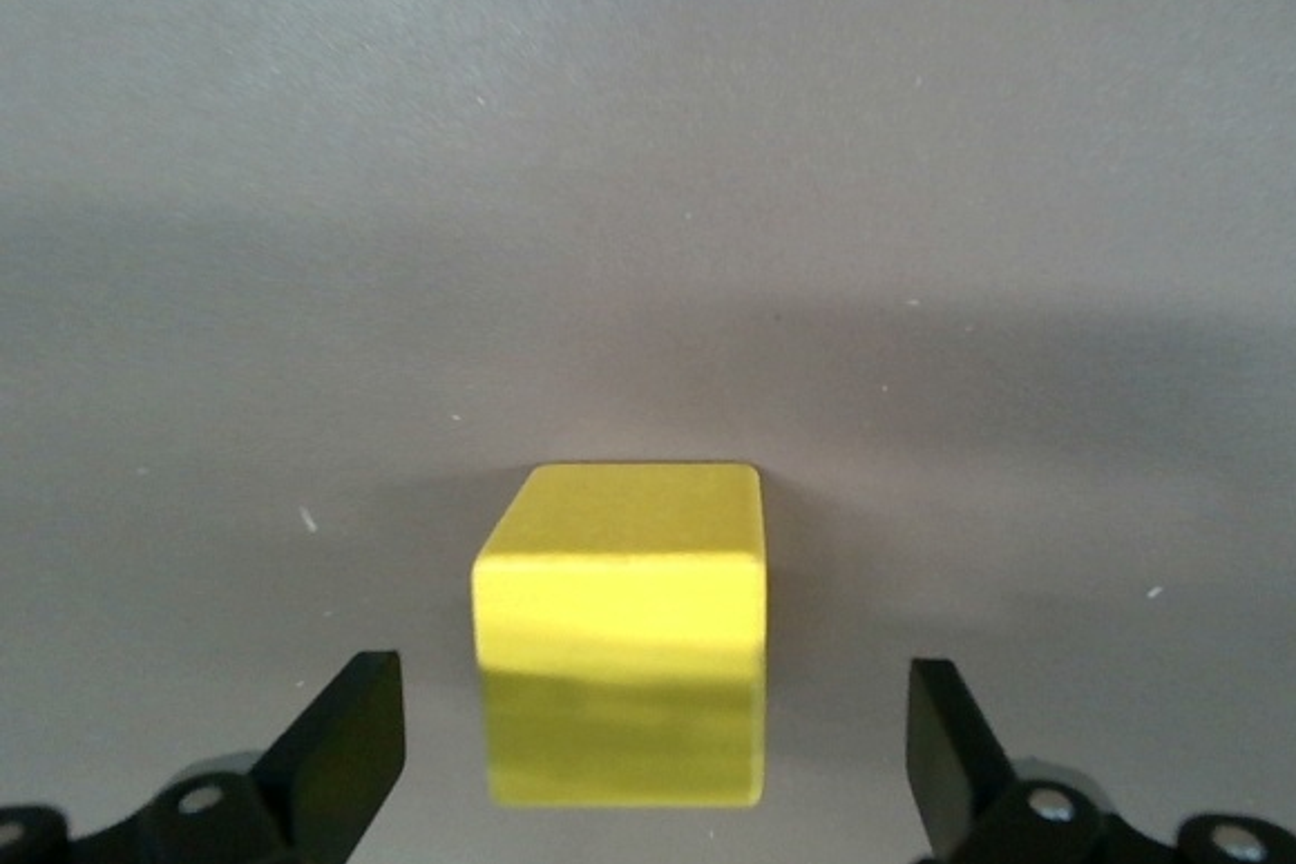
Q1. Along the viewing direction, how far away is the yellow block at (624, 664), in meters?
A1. approximately 0.148 m

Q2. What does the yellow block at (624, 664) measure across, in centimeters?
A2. approximately 5.0 cm

